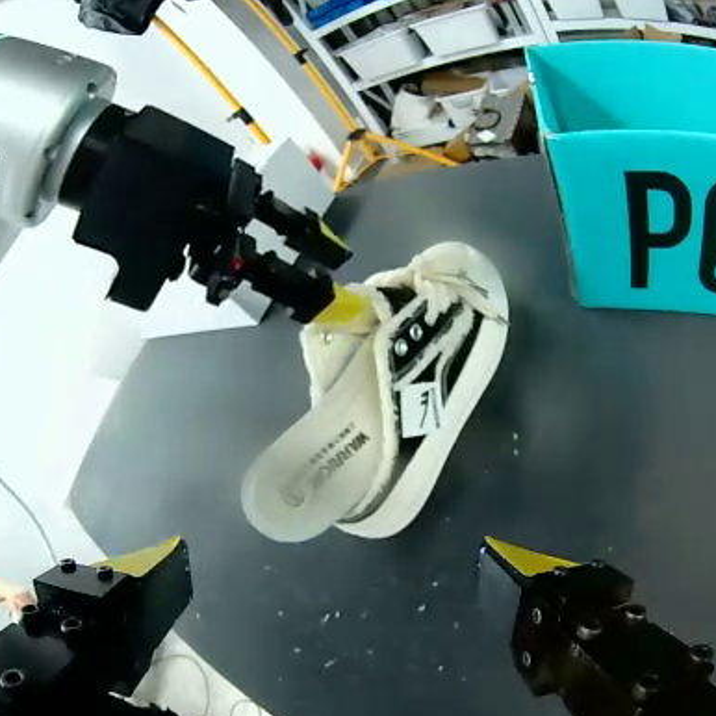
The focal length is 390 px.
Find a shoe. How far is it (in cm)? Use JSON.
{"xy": [401, 375], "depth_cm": 25.1}
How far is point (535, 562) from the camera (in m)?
0.085
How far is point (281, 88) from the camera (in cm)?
161.4
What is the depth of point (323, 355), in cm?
27.7
